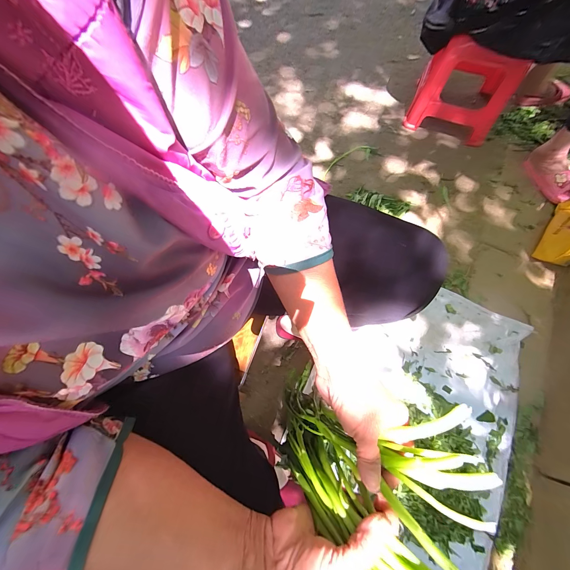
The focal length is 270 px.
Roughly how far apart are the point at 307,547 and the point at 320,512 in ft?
0.152

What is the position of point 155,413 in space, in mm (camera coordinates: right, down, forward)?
(-144, 142, 294)

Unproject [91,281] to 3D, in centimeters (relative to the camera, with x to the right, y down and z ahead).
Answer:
(-11.2, -0.2, 15.4)

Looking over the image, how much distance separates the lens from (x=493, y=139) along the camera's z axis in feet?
3.311

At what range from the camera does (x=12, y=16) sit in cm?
8.7

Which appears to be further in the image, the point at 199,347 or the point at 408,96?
the point at 408,96

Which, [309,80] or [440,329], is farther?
[309,80]

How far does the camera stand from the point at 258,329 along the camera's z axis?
46.0 cm

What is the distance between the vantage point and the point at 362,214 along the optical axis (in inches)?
15.36

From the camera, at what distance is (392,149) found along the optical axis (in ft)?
3.287

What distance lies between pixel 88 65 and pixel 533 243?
1.126 metres

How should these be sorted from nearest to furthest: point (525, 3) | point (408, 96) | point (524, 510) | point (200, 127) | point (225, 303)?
point (200, 127), point (225, 303), point (524, 510), point (525, 3), point (408, 96)

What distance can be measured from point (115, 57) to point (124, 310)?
12.3 centimetres

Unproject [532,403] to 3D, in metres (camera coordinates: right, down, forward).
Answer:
(0.630, 0.302, 0.678)

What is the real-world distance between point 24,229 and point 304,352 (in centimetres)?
68.5

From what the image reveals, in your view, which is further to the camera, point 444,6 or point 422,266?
point 444,6

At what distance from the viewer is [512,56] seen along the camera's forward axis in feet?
2.369

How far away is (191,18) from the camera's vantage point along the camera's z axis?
0.134m

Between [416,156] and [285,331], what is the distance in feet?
2.680

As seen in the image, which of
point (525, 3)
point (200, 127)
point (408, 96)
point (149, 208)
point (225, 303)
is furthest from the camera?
point (408, 96)

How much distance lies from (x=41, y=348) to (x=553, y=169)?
1313mm

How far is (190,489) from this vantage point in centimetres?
23.2

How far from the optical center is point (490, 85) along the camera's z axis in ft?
3.478
